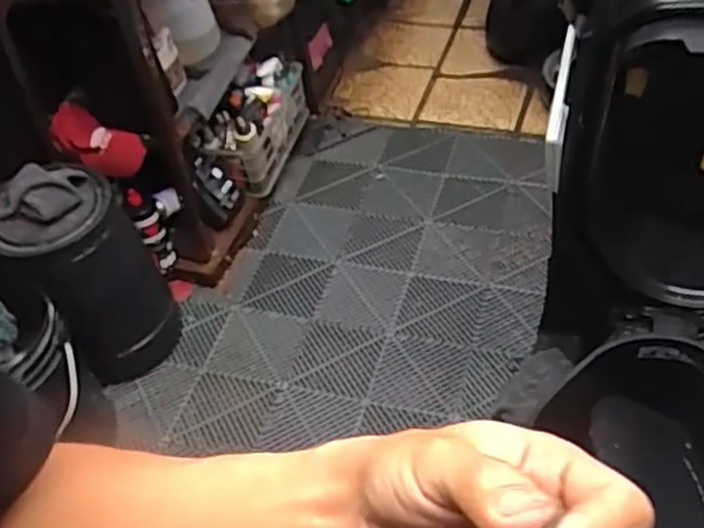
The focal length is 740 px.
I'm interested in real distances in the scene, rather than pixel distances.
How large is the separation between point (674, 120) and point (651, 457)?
1.435 feet

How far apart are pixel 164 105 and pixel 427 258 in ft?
2.594

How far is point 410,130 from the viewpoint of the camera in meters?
2.410

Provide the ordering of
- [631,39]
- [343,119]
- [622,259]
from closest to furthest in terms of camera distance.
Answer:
[631,39], [622,259], [343,119]

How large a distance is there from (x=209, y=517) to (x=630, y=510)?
190 mm

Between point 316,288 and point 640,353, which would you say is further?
point 316,288

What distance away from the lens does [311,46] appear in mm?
2455

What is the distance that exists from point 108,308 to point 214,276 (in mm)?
406

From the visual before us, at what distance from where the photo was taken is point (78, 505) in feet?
1.136

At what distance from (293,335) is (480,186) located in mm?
728

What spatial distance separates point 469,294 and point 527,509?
5.595ft

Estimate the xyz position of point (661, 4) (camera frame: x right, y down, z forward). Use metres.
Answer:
(0.278, -0.232, 0.670)

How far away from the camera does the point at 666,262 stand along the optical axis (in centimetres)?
92.2

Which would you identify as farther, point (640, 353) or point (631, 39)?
point (640, 353)

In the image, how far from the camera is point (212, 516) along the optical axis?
1.080 feet

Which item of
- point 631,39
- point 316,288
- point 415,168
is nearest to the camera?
point 631,39

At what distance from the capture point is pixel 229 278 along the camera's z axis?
201.7 cm

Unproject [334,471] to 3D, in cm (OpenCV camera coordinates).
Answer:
(-0.8, 8.9, 31.2)

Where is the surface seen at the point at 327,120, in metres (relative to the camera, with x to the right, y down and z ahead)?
(-0.077, -0.472, 2.505)

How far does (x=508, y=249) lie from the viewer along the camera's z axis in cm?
201.0

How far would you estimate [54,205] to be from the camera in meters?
1.498

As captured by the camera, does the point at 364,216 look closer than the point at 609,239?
No

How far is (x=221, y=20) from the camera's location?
1.983 metres
